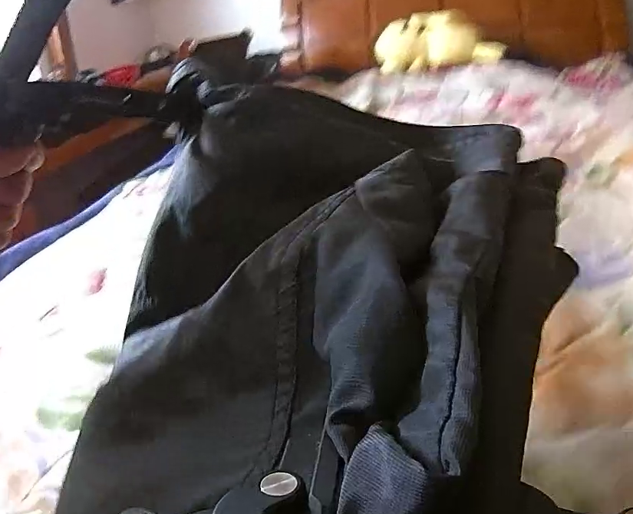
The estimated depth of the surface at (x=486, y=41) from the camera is 1.641 m.
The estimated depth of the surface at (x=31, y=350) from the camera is 0.448 m.
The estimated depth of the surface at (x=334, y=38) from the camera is 1.871 m.
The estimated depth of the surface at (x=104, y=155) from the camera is 1.750 m.
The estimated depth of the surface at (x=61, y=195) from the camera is 1.576 m.
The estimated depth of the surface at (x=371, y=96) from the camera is 1.446 m.
